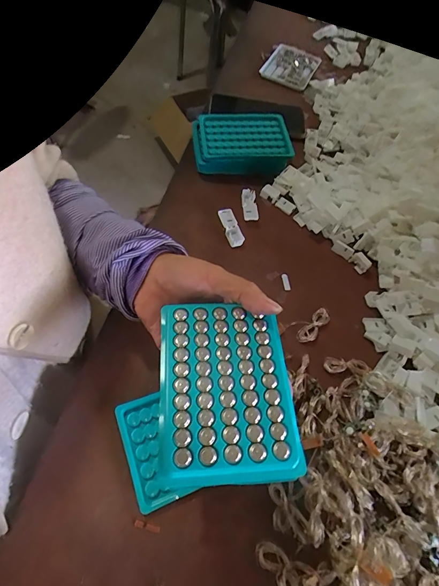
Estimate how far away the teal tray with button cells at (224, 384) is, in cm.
24.1
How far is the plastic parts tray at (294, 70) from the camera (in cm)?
69.5
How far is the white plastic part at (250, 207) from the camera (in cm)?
48.1
